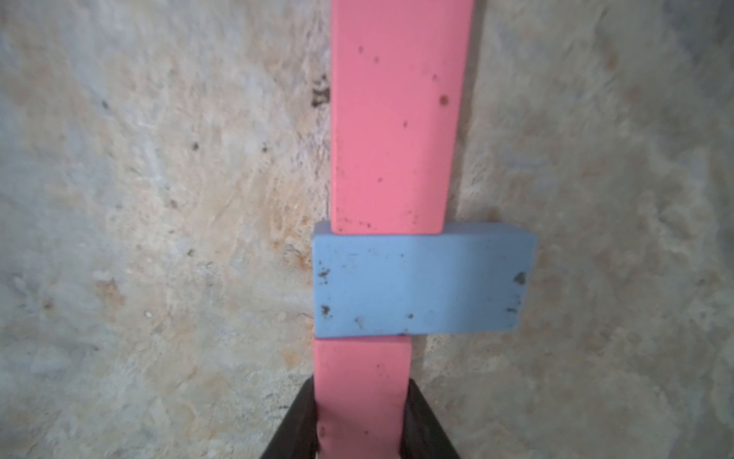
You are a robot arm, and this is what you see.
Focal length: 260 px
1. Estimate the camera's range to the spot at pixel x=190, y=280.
Depth: 8.1 cm.
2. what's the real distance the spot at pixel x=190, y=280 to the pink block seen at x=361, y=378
Around 6.0 cm, point to point.
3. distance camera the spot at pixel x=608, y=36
About 7.1 cm from the camera.
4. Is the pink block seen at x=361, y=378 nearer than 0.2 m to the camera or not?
Yep.
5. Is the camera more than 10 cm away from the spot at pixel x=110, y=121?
Nope.
